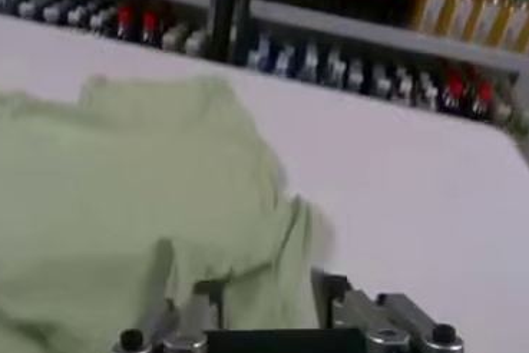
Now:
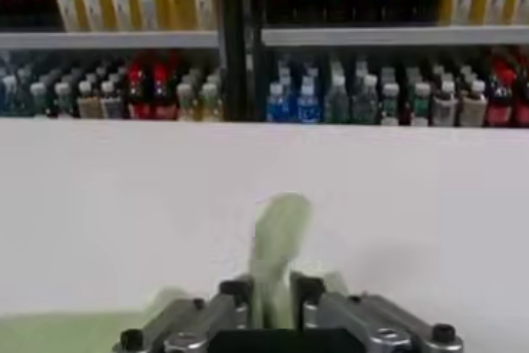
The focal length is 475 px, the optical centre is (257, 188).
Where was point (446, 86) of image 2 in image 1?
[404, 87]
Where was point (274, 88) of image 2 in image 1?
[252, 56]
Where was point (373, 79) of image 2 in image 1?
[342, 67]
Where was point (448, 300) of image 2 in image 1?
[350, 210]
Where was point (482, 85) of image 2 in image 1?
[435, 92]
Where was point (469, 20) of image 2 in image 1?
[434, 33]
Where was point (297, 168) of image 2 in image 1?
[260, 107]
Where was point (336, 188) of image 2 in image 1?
[287, 127]
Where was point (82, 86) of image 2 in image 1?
[71, 16]
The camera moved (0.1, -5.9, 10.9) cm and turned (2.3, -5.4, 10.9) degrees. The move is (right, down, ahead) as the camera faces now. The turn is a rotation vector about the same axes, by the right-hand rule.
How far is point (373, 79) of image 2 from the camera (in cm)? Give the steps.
In image 1: (342, 67)
Lens distortion: small
Without the rotation = (342, 67) rotated by (-2.3, 5.4, -10.9) degrees = (365, 67)
Shift in y = 67 - 79 = -12 px
Pixels from centre = 67 - 188 = -121 px
Depth = (focal length * move down - pixels from centre * move ahead) / shift = (475 * (-5.9) - (-121) * 10.9) / (-12) = (-2802.5 - (-1318.9)) / (-12) = -1483.6 / (-12) = 123.6 cm
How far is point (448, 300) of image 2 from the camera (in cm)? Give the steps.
In image 1: (350, 210)
Lens distortion: small
Without the rotation = (350, 210) rotated by (-2.3, 5.4, -10.9) degrees = (402, 207)
Shift in y = 207 - 300 = -93 px
Pixels from centre = 207 - 188 = 19 px
Depth = (focal length * move down - pixels from centre * move ahead) / shift = (475 * (-5.9) - 19 * 10.9) / (-93) = (-2802.5 - 207.1) / (-93) = -3009.6 / (-93) = 32.4 cm
